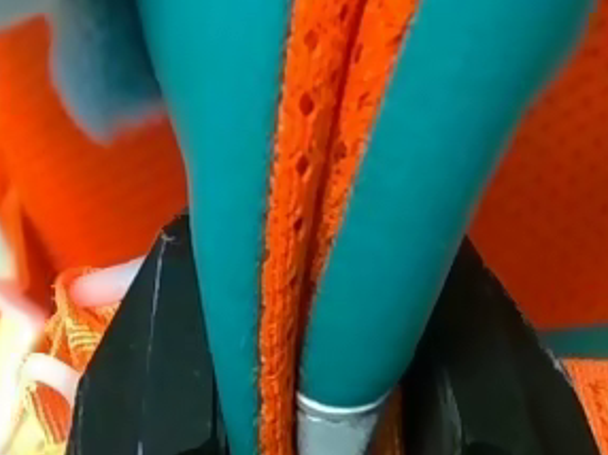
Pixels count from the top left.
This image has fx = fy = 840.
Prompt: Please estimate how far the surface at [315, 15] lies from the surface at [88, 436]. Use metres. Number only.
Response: 0.043

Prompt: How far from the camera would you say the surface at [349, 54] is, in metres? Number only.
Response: 0.065

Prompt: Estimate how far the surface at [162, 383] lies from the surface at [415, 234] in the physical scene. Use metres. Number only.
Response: 0.030

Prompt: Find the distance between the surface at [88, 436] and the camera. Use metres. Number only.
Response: 0.077

